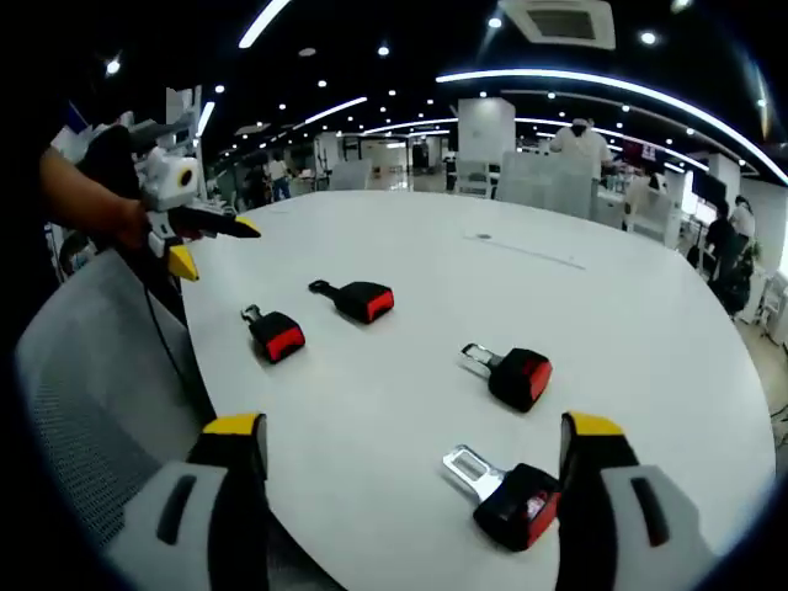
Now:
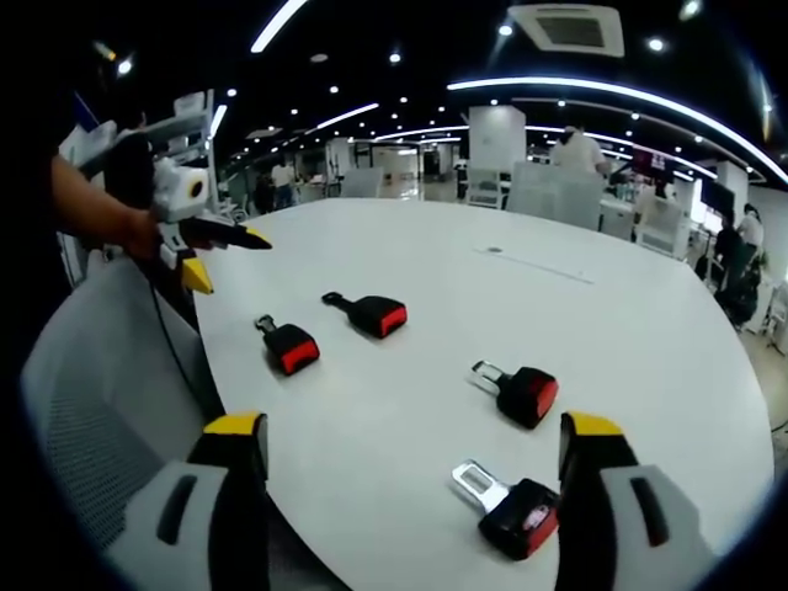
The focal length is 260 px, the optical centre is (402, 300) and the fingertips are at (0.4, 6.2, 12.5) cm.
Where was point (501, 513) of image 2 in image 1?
[497, 501]
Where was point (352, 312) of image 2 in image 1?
[338, 298]
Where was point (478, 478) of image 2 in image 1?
[471, 464]
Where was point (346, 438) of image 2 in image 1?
[333, 427]
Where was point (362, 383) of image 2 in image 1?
[349, 369]
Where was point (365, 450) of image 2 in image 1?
[353, 438]
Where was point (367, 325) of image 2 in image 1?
[353, 311]
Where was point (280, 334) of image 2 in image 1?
[265, 321]
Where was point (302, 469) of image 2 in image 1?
[290, 461]
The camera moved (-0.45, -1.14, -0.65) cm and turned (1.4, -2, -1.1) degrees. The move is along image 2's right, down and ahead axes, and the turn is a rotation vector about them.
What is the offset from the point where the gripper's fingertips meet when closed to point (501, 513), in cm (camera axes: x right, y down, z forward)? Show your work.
Same point in image 1: (497, 501)
Lens distortion: too large to triangulate
Estimated depth ≈ 11.0 cm
Right of the camera ≈ 6.0 cm
Down from the camera ≈ 13.0 cm
From the fingertips = (right, down, depth) - fingertips = (6.0, 13.0, 11.0) - (0.4, 6.2, 12.5) = (5.6, 6.8, -1.5) cm
Between the fingers? no
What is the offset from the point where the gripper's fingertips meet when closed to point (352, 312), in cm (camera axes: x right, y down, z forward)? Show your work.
Same point in image 1: (338, 298)
Lens distortion: small
Corrected for the turn = (338, 298) rotated by (-1.4, 2, 1.1) degrees = (348, 303)
Disparity in y = 303 - 312 = -9 px, too small to triangulate
Estimated depth ≈ 33.8 cm
Right of the camera = (x - centre x) × depth / focal length = (352 - 402) × 33.8 / 260 = -6.5 cm
Down from the camera = (y - centre y) × depth / focal length = (312 - 300) × 33.8 / 260 = 1.6 cm
From the fingertips = (right, down, depth) - fingertips = (-6.5, 1.6, 33.8) - (0.4, 6.2, 12.5) = (-6.9, -4.6, 21.3) cm
Between the fingers? no
